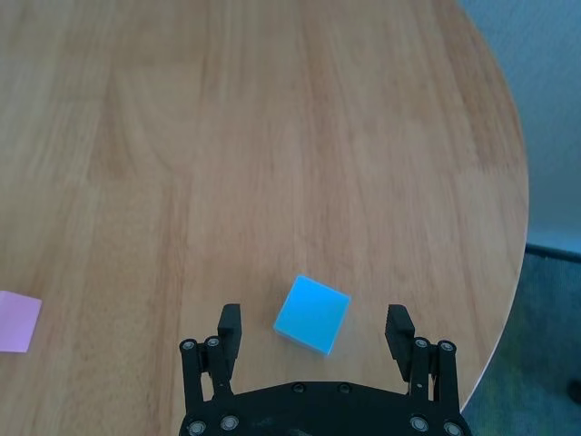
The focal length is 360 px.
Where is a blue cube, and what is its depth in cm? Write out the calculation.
Location: (313, 311)
Opposite edges: (300, 343), (325, 286)
Size in pixels = √((325 − 300)² + (343 − 286)²) = 62 px
Real size ≈ 3.0 cm
Distance from the camera = focal length × real size ÷ size in pixels = 360 × 3.0 ÷ 62 = 17.4 cm
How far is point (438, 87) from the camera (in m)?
0.269
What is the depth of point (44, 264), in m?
0.225
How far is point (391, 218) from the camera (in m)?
0.229
